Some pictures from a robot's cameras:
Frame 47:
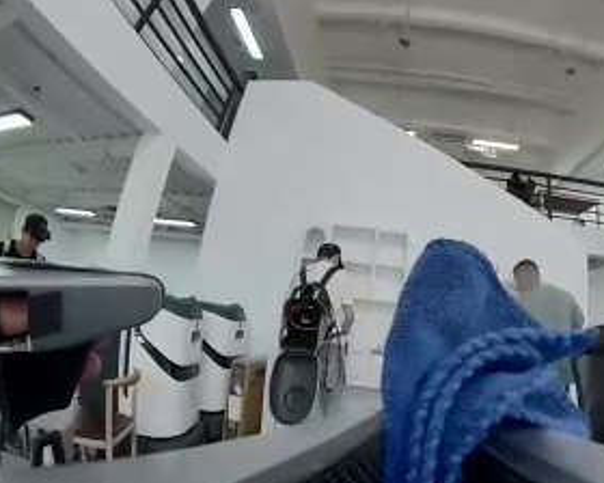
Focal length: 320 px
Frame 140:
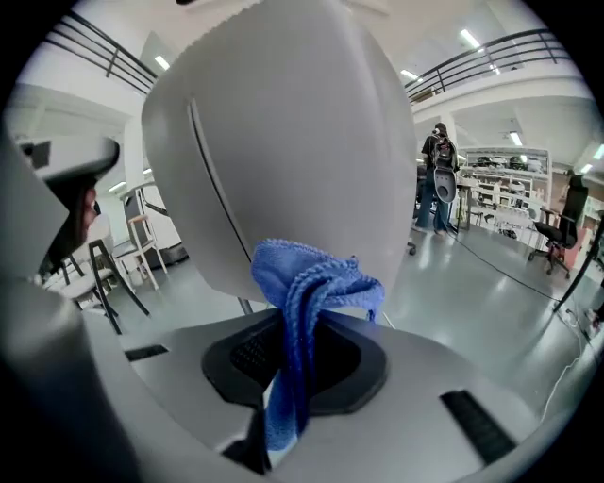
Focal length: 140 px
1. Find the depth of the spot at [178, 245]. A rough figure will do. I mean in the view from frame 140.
~1.5 meters.
